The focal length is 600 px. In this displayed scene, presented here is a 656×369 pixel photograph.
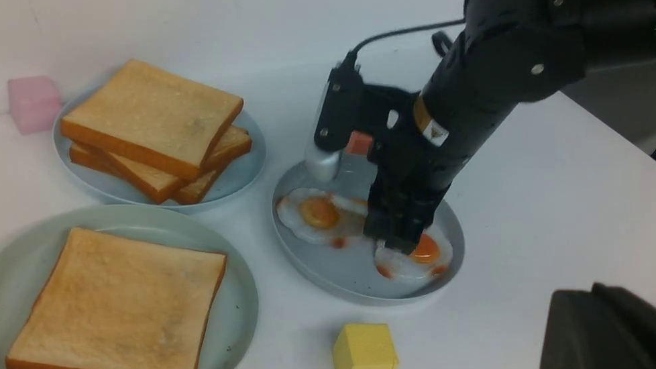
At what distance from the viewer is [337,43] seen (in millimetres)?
796

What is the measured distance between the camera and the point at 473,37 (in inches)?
13.32

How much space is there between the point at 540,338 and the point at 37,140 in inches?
19.54

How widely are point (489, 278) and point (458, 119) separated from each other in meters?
0.267

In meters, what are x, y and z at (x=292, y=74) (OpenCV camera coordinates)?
(-0.047, -0.144, 0.791)

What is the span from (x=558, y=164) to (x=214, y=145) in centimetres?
49.4

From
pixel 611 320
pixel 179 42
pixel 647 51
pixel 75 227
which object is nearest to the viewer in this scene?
pixel 611 320

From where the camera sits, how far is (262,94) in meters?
0.749

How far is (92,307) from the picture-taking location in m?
0.401

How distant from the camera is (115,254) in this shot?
43.9 centimetres

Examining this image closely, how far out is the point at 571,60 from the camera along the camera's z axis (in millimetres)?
319

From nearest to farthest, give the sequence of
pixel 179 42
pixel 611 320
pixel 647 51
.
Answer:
pixel 611 320, pixel 647 51, pixel 179 42

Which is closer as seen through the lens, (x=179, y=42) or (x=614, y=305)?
(x=614, y=305)

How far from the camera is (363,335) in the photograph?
440 millimetres

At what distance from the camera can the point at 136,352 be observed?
39.0 centimetres

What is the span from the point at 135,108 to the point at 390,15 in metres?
0.402

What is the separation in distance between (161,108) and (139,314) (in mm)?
220

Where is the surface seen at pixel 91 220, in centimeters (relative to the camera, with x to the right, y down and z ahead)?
(-18.7, 2.8, 49.1)

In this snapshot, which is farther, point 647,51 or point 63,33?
point 63,33

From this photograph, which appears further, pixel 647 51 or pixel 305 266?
pixel 305 266

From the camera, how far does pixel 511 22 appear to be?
31.8cm

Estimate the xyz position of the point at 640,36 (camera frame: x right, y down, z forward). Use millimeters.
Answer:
(161, -76, 307)

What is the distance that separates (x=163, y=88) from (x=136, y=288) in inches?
9.16
